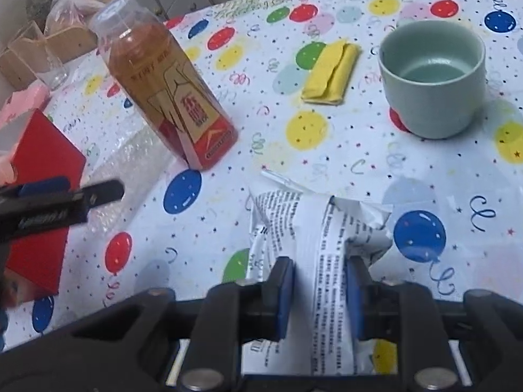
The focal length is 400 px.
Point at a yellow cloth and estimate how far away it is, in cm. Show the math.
Location: (328, 79)
Endpoints: (313, 66), (349, 78)
Apparent size = sqrt((349 - 313)^2 + (78 - 66)^2) = 38 px
Real size: about 4.1 cm
Distance = focal length * real size / apparent size = 400 * 4.1 / 38 = 43.2 cm
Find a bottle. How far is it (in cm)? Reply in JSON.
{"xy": [144, 57], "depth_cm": 30.0}
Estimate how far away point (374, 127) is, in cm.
37.0
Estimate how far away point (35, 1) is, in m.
0.780
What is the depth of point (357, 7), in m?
0.503
